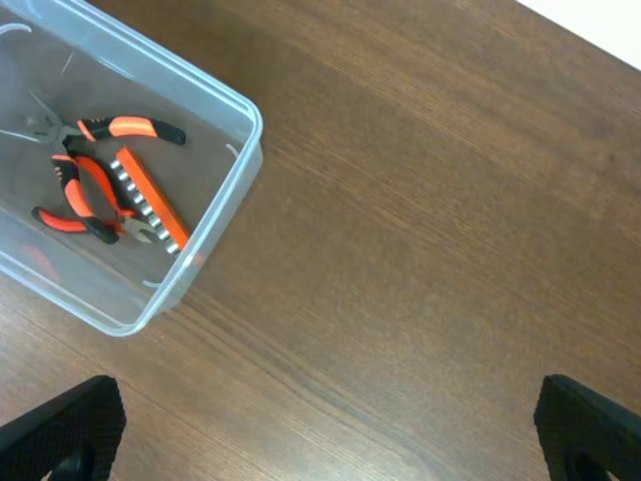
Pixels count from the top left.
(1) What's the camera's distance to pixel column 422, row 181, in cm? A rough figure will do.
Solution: ~40 centimeters
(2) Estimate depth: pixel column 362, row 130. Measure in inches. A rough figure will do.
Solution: ~16 inches
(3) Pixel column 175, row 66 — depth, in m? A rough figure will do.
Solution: ~0.31 meters
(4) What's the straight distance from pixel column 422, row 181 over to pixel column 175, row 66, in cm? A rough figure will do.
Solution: ~23 centimeters
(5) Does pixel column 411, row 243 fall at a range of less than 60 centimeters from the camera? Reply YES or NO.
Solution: YES
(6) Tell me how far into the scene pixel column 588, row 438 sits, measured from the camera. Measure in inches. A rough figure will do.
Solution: ~3 inches
